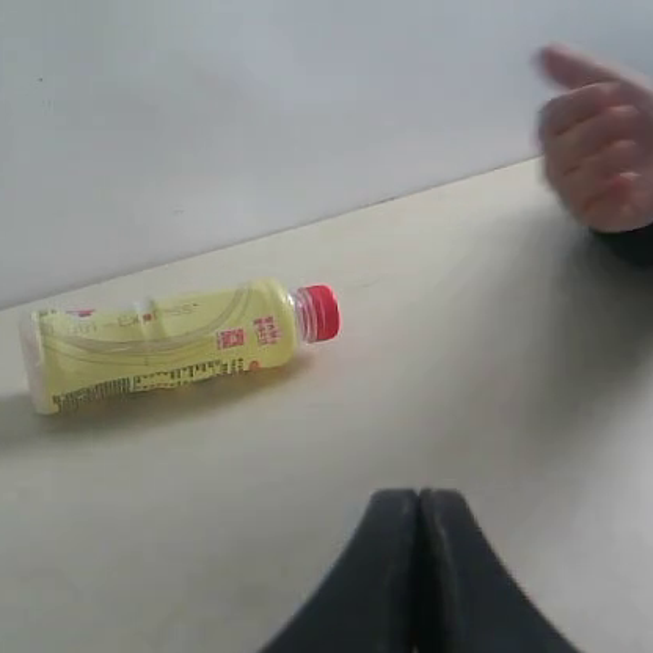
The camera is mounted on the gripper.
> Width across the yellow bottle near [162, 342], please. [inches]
Maybe 2.2 inches.
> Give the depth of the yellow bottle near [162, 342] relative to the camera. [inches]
Estimated at 18.9 inches.
